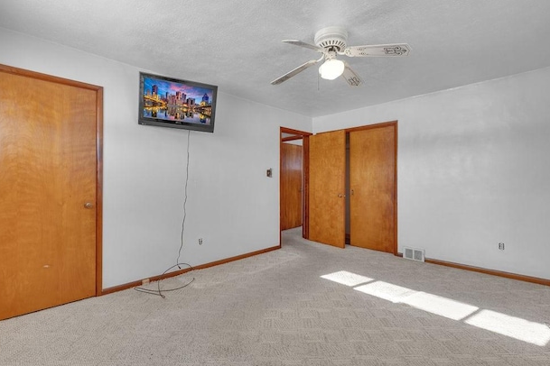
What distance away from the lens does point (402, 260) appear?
407 centimetres

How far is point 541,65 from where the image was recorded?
3.01 meters

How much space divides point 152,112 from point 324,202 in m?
3.40

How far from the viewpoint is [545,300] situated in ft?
8.68

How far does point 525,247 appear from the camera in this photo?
3.18 meters

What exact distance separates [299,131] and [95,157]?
11.5 ft

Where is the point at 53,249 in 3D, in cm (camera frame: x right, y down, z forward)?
(-214, 65, 262)

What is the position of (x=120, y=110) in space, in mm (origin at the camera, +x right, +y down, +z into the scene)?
(-1724, -811, 3029)

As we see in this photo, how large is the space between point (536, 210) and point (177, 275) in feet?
14.8

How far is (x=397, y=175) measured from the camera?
438 centimetres

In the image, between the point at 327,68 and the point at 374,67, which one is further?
the point at 374,67

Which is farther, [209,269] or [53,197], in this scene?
[209,269]

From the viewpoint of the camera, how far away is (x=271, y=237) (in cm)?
470

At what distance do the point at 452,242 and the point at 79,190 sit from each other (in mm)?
4725

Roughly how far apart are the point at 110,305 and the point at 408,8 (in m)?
3.69

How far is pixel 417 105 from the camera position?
13.6 feet

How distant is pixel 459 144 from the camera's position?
12.2ft

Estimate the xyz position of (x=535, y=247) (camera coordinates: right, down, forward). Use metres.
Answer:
(3.13, 0.78, 3.12)

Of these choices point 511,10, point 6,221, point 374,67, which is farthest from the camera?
point 374,67

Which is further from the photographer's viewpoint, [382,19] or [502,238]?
[502,238]

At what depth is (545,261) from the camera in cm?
305

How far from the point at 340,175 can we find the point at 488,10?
3.19m

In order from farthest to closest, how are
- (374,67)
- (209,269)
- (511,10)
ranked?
1. (209,269)
2. (374,67)
3. (511,10)
